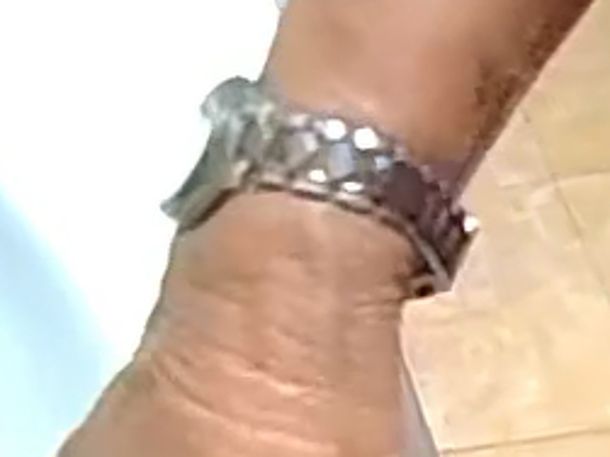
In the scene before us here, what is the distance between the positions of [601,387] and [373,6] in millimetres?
1140

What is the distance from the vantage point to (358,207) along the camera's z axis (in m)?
0.22

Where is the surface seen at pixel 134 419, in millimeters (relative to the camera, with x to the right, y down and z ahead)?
(-28, 31, 232)

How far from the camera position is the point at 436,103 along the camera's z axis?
23.0 cm

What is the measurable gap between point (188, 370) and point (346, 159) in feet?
0.14

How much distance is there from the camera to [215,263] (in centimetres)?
22.6

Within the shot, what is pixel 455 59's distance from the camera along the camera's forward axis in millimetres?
232

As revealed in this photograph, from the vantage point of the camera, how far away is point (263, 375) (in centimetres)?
22.0

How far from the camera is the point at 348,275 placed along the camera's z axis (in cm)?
22.1

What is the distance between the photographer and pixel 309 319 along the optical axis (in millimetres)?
219

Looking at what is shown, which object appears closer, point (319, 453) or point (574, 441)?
point (319, 453)

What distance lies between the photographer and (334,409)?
0.22 meters

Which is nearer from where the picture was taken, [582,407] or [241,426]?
[241,426]

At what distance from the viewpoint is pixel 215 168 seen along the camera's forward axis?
230mm

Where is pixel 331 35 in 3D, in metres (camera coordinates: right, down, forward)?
(0.004, -0.032, 0.231)

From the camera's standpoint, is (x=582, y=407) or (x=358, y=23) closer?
(x=358, y=23)

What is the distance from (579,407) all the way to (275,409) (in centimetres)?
112.6

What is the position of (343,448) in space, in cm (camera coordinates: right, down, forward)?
(0.6, 3.4, 22.1)

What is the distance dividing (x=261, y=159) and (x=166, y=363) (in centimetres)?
3.7

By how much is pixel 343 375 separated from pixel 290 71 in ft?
0.17
